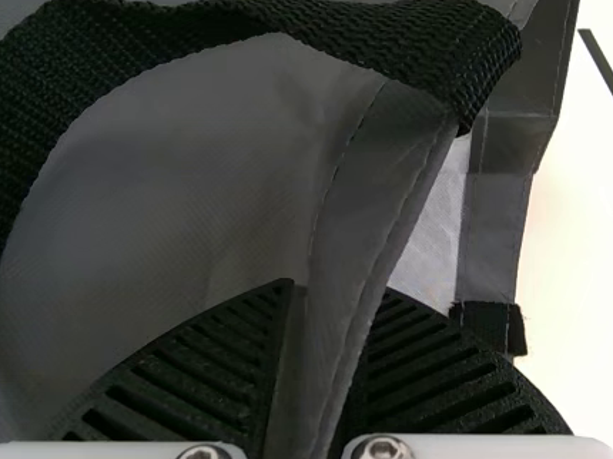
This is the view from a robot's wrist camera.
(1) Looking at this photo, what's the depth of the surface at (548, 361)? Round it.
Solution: About 16 inches.
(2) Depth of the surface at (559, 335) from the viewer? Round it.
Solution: About 16 inches.
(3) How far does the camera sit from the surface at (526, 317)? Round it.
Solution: About 16 inches.
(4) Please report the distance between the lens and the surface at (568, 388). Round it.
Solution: About 16 inches.
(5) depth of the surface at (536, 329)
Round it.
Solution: About 16 inches.
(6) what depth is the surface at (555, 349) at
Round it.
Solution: About 16 inches.
